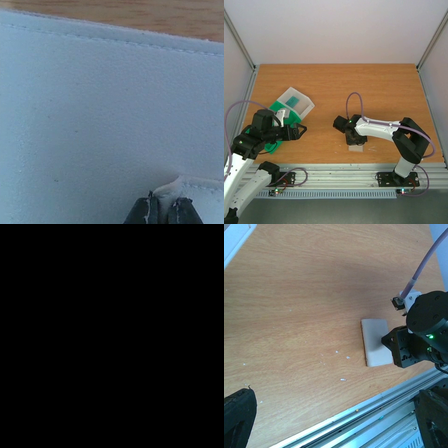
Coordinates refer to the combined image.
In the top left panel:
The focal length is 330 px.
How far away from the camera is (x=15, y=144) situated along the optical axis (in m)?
0.09

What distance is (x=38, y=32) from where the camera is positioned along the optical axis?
82mm

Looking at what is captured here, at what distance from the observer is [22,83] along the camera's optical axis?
0.278ft

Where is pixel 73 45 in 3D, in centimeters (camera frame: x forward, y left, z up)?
(8.2, 0.9, 1.6)

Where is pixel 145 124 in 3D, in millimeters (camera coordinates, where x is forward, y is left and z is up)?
(89, -9, -3)

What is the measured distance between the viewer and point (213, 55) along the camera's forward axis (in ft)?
0.28

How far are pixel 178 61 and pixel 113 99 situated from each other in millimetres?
20

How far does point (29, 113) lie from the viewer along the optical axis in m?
0.09

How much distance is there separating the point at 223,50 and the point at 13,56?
0.174 ft

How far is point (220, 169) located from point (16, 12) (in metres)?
0.07

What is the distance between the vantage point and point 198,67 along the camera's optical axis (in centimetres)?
8.5

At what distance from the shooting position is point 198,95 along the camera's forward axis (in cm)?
8.7

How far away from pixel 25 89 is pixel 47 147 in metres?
0.02

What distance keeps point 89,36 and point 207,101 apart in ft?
0.12

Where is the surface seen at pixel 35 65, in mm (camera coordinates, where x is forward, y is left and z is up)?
(84, 18, 11)

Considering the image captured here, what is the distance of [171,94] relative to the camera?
0.09m

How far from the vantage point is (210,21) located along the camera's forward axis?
0.323ft
